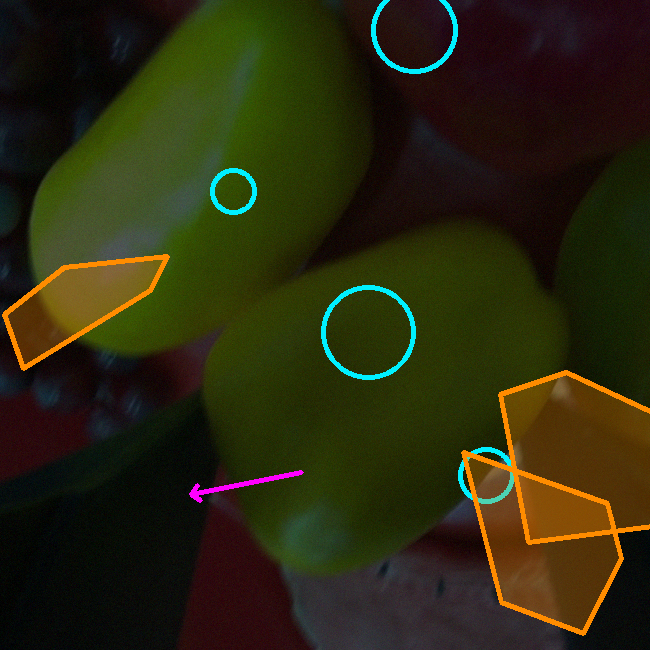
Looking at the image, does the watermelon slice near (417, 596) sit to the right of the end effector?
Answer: Yes
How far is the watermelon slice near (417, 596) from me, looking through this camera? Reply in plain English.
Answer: The camera is 193 millimetres from the watermelon slice near (417, 596).
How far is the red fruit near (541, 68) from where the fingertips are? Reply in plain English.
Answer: The fingertips are 97 millimetres from the red fruit near (541, 68).
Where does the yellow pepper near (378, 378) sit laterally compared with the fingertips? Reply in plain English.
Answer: Approximately 2 millimetres right.
